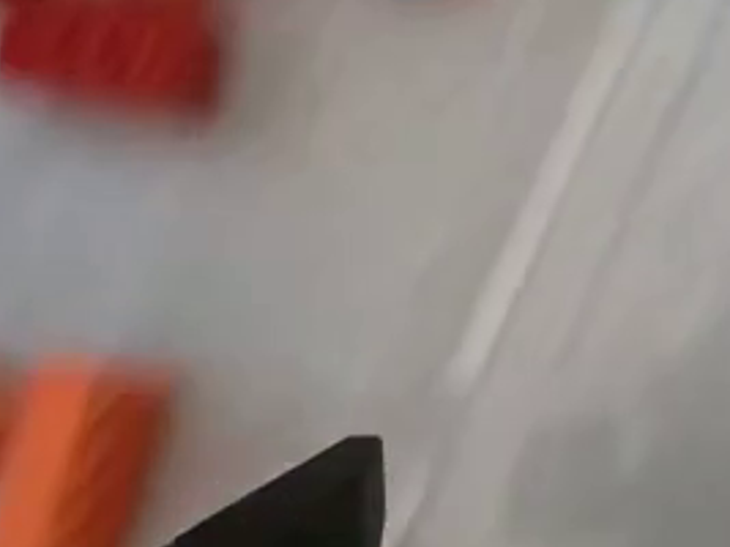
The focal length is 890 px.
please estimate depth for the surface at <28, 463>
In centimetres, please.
24.4 centimetres
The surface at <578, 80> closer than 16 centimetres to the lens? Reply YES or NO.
NO
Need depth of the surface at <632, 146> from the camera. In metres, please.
0.229 metres
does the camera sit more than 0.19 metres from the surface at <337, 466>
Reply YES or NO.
NO
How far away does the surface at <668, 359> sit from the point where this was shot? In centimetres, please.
21.9 centimetres
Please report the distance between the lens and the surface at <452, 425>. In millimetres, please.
237 millimetres
